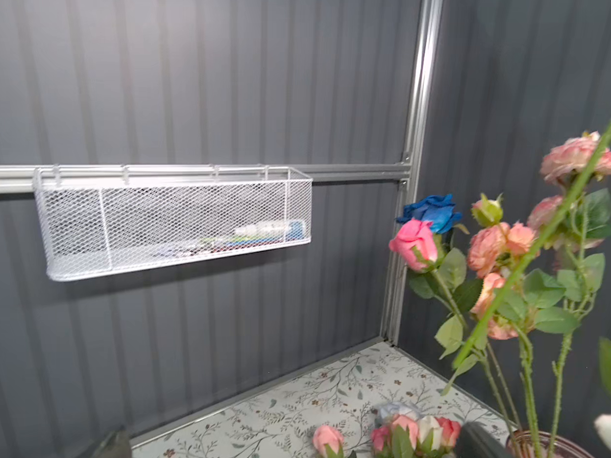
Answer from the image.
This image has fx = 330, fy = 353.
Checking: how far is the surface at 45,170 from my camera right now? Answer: The depth is 436 mm.
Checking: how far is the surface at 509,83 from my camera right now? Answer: The depth is 692 mm.
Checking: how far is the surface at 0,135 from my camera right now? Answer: The depth is 425 mm.
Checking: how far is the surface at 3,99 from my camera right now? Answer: The depth is 421 mm.
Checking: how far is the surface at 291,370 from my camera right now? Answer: The depth is 823 mm.
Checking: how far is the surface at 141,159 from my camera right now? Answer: The depth is 528 mm.
